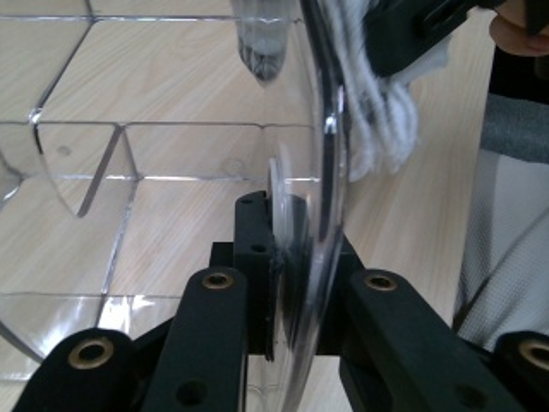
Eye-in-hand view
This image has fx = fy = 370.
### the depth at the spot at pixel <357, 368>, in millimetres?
Around 75mm.

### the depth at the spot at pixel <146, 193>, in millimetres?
Around 222mm.

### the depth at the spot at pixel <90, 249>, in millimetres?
Around 194mm.

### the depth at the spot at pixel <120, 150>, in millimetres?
Around 244mm.

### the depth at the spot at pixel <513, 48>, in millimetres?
Around 189mm.

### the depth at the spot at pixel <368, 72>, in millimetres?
Around 130mm.

